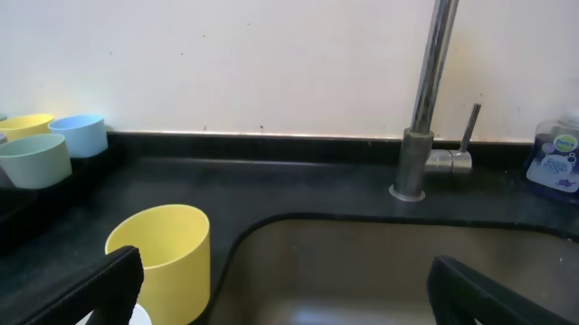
Which side edge, left or right, would the faucet leave the frame through if it took the shortest horizontal path out?
right

From the camera's view, which of the two is not the rightmost: the yellow cup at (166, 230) or the faucet?
the yellow cup

If someone accidentally deleted half the image and the yellow cup vanished, which half went, right or left?
left

Ranking the objects by how close they appear to the image's bottom edge, closest first, does the yellow cup rank above the faucet?
yes

